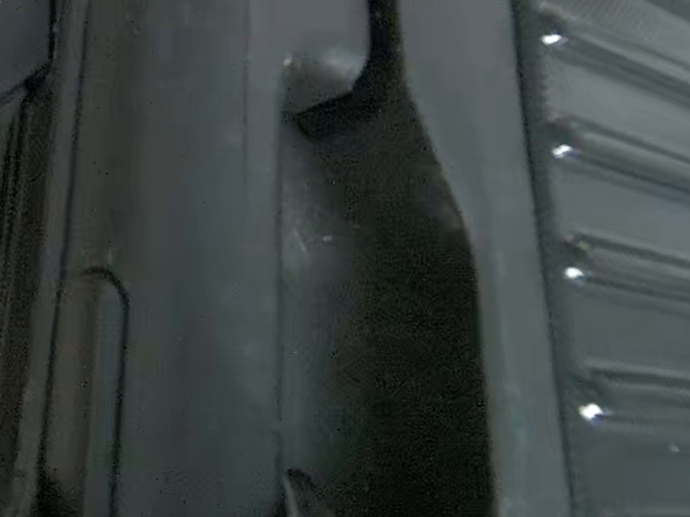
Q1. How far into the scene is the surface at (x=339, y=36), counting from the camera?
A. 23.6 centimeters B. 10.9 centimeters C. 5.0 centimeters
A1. B

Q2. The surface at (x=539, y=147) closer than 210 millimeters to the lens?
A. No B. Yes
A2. B

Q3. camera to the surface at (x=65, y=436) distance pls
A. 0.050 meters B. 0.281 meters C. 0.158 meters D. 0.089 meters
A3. D

